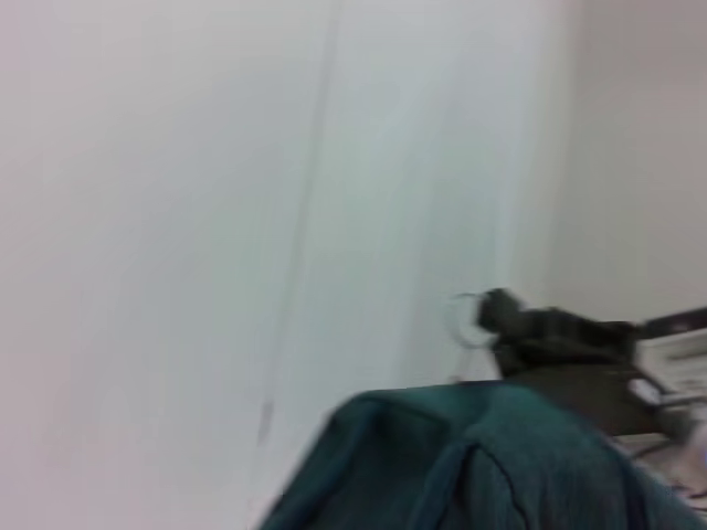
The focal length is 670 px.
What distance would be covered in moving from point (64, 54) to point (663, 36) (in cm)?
132.4

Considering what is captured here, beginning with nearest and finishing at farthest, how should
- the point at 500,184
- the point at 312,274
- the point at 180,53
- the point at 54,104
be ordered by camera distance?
the point at 54,104 < the point at 180,53 < the point at 312,274 < the point at 500,184

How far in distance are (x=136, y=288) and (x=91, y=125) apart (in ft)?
0.420

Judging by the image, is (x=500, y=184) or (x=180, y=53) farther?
(x=500, y=184)

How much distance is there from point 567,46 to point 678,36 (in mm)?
229

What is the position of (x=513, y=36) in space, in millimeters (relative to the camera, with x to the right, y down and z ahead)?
(280, -390, 1145)

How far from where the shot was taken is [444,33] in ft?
3.027

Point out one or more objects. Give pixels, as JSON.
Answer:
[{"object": "bag", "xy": [486, 465]}]

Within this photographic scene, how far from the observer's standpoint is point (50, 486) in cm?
48.3

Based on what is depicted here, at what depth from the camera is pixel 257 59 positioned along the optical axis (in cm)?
61.6

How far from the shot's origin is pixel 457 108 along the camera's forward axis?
98.7 centimetres

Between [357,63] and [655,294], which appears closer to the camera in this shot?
[357,63]

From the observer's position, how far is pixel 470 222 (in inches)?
42.71

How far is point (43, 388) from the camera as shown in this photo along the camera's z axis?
47.0cm

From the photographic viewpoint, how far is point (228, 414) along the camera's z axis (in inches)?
25.12

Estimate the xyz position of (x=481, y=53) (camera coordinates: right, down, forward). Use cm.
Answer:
(20.5, -32.8, 103.5)

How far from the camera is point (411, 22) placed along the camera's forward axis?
842 millimetres

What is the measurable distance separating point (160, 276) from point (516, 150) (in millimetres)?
844
